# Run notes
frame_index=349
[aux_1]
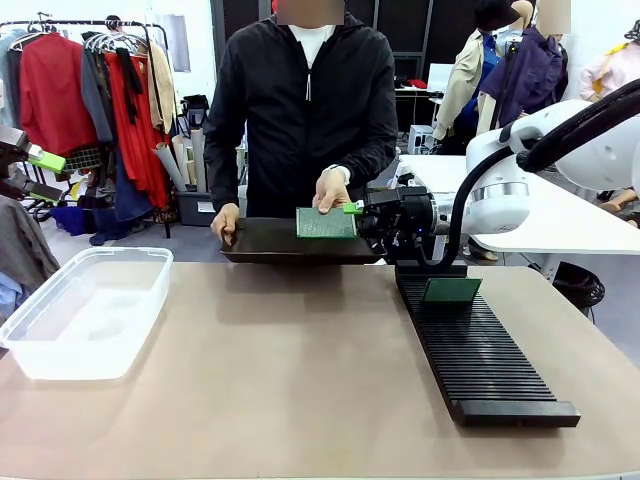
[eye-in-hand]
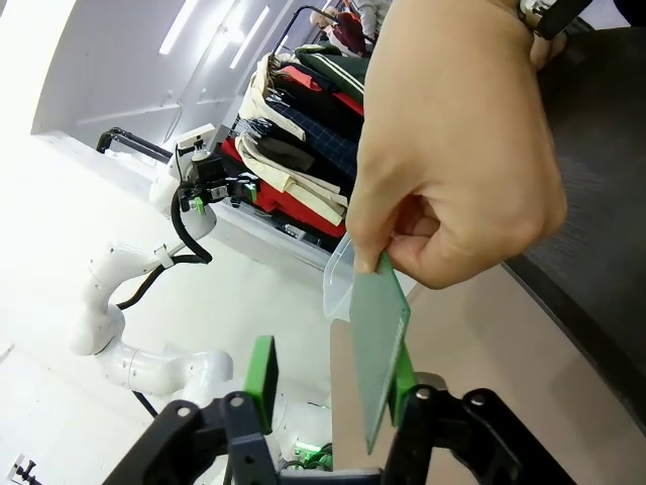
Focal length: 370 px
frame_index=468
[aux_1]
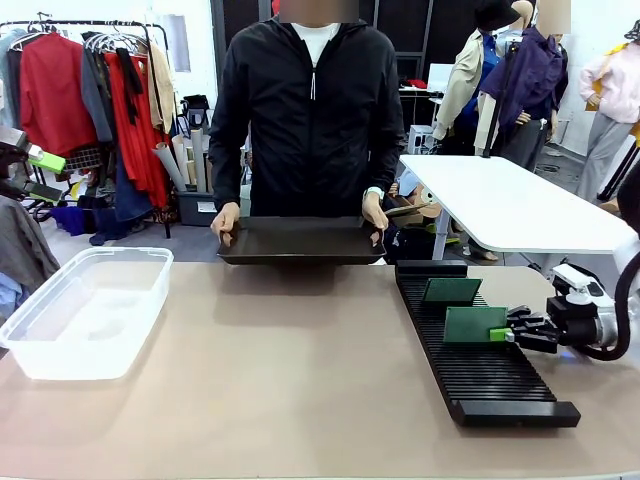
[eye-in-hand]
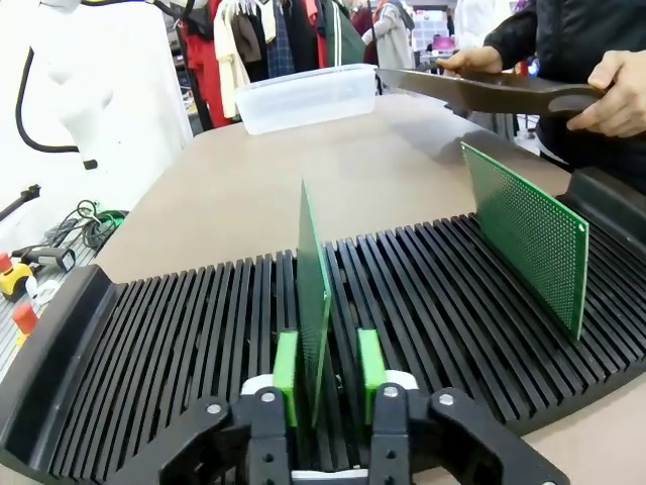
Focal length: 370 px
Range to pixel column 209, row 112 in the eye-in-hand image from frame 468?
6.6 feet.
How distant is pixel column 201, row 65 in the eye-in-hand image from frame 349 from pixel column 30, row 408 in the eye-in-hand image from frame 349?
12.7 feet.
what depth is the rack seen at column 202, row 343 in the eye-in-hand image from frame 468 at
0.7 feet.
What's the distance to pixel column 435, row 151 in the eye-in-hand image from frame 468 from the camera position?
1.6 feet.
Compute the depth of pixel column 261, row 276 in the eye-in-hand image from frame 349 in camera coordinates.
6.2 feet.
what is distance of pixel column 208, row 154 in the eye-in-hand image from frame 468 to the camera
2.3 feet.
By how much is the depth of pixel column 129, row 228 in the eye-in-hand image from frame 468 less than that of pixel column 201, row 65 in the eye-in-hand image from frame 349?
10.6 feet.
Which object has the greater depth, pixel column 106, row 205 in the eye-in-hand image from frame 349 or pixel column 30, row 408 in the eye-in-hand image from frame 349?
Pixel column 30, row 408 in the eye-in-hand image from frame 349.
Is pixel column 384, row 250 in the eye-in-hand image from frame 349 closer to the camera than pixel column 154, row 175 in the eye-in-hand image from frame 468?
Yes.
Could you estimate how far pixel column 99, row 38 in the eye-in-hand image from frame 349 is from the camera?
5.5 feet.
